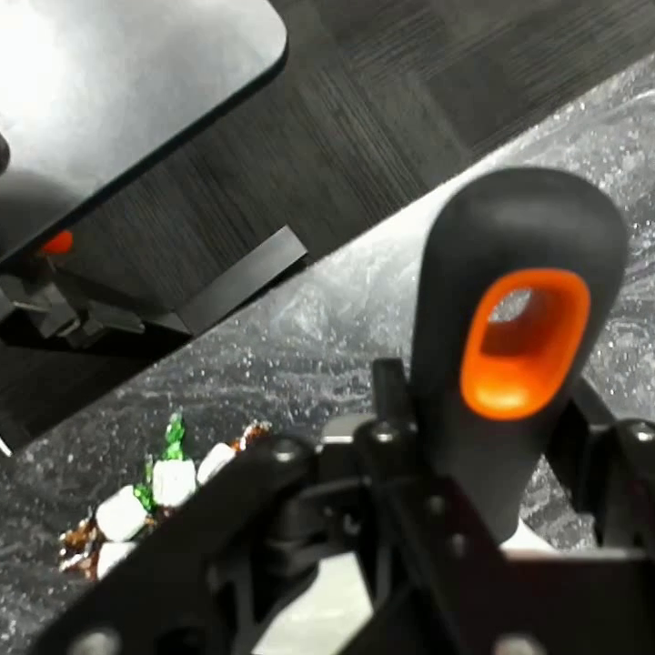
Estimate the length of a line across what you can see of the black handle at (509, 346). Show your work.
True span ~ 3.7 cm
Edges: (416, 306), (579, 377)
Span in pixels = sqrt((579 - 416)**2 + (377 - 306)**2) = 178 px
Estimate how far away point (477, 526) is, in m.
0.09
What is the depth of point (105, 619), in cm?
8.1
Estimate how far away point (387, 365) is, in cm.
16.1
